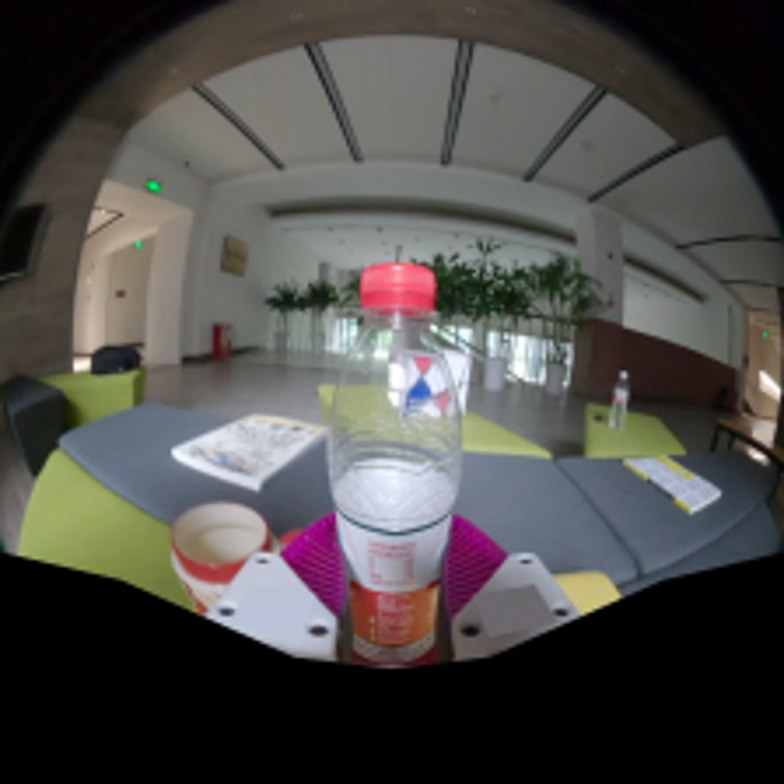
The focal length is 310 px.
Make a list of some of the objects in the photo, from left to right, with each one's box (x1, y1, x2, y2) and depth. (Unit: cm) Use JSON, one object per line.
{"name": "red and white cup", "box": [172, 504, 280, 616], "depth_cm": 17.2}
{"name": "white magazine", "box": [172, 413, 326, 490], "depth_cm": 59.7}
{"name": "red fire extinguisher box", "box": [214, 322, 231, 360], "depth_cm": 465.4}
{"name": "green potted plant", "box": [266, 284, 301, 354], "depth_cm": 602.7}
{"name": "green potted plant", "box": [304, 280, 340, 354], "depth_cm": 585.6}
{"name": "green ottoman", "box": [318, 385, 553, 458], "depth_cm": 84.6}
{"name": "green ottoman", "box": [584, 402, 686, 458], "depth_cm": 91.3}

